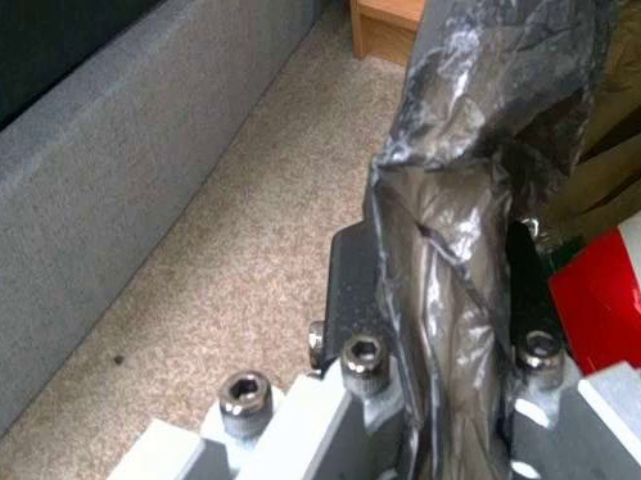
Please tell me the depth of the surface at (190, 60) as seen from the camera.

Close to 55.0 centimeters.

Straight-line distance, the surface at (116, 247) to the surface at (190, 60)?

About 13.3 centimeters, straight-line.

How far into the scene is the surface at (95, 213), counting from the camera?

Somewhere near 49.9 centimeters.

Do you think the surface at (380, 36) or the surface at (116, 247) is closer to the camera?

It looks like the surface at (116, 247) is nearer.

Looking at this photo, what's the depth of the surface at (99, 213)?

Somewhere near 50.2 centimeters.

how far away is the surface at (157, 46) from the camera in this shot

Somewhere near 50.5 centimeters.

